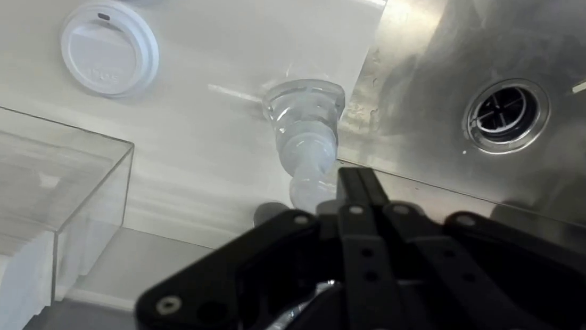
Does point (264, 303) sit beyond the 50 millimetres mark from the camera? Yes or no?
Yes.
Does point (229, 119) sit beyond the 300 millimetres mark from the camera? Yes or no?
Yes.
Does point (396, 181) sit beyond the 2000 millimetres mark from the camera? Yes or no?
No.
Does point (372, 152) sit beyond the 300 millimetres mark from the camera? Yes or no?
Yes.
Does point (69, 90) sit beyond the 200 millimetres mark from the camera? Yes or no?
Yes.
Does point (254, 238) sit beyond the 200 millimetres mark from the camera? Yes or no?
No.
